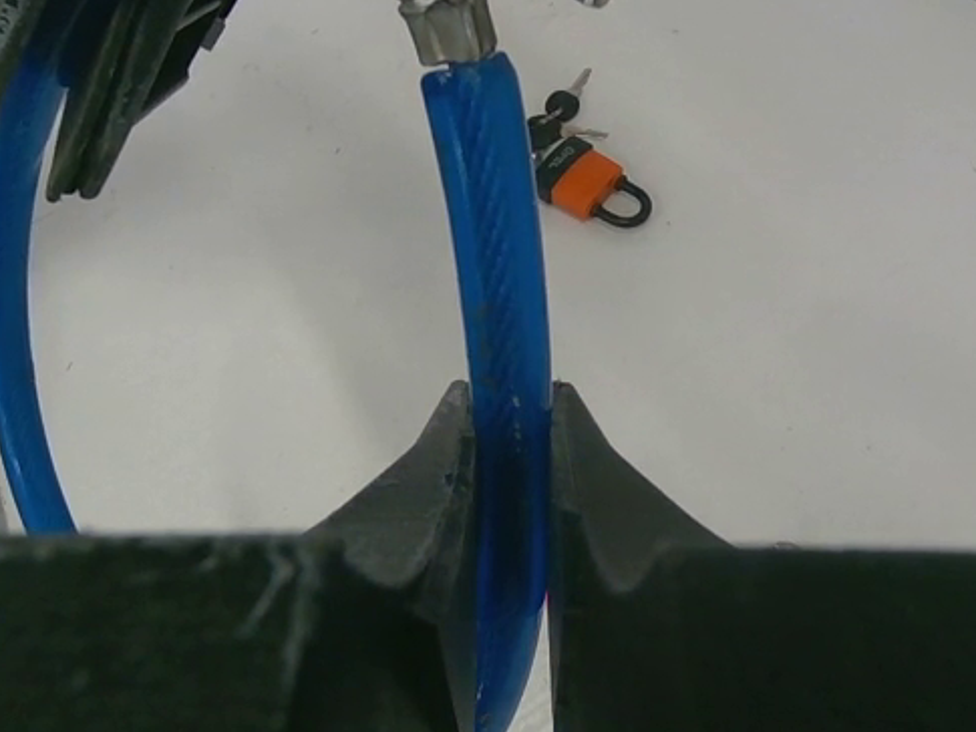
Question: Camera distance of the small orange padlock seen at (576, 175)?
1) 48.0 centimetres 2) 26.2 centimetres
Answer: 1)

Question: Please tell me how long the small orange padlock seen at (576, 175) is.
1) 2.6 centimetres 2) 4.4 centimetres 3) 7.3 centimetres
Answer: 3)

